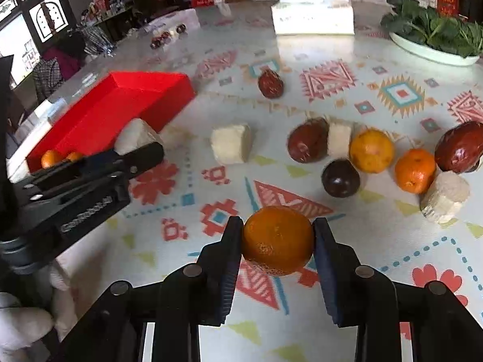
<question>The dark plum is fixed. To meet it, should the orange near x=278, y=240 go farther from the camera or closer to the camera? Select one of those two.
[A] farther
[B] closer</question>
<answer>A</answer>
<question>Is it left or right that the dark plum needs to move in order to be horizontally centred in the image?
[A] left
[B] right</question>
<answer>A</answer>
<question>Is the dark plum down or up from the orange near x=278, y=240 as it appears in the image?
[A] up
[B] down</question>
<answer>A</answer>
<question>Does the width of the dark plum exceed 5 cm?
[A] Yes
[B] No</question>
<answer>B</answer>
